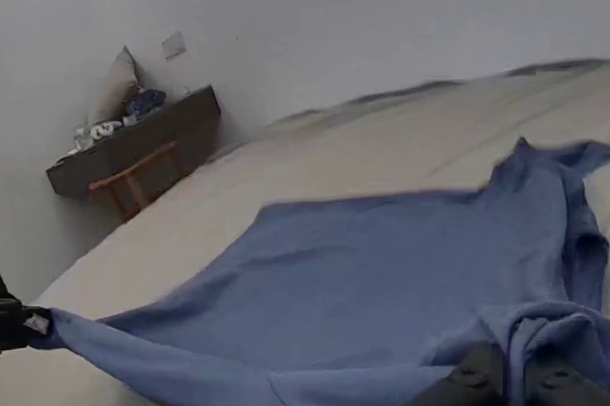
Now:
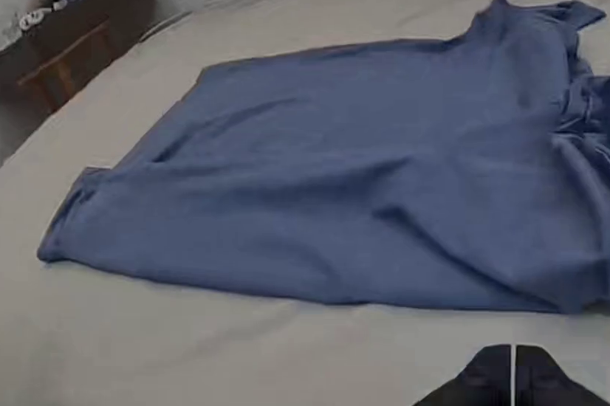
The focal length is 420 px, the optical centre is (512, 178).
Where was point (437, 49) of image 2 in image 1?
[464, 200]
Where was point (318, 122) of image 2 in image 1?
[358, 270]
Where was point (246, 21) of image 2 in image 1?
[302, 157]
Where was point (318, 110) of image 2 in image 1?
[359, 258]
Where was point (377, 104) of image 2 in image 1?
[408, 255]
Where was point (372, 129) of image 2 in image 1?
[401, 280]
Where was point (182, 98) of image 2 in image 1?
[244, 233]
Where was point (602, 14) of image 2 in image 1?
out of view
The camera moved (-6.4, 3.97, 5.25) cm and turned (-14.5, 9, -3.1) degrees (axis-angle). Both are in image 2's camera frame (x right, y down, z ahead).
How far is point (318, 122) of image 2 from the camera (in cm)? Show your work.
In image 1: (358, 270)
Lens distortion: too large to triangulate
Depth by eye ≈ 41.4 cm
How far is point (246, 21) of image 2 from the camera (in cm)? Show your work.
In image 1: (302, 157)
Lens distortion: too large to triangulate
Depth by eye ≈ 80.6 cm
